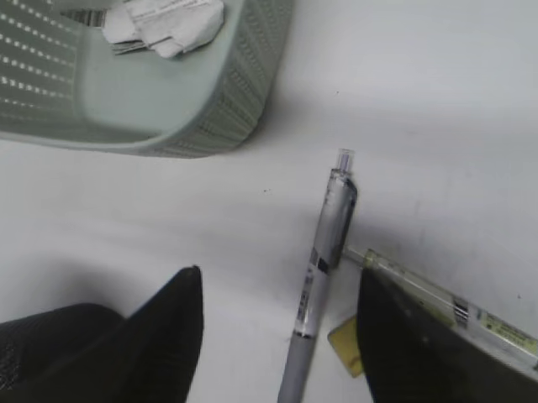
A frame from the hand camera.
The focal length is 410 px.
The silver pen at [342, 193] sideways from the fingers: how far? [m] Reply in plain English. The lateral move that lines the hand up with the silver pen at [342, 193] is 0.034 metres right.
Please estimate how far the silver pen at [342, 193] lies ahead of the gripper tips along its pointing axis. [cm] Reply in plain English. The approach depth from the fingertips to the silver pen at [342, 193] is about 9.5 centimetres.
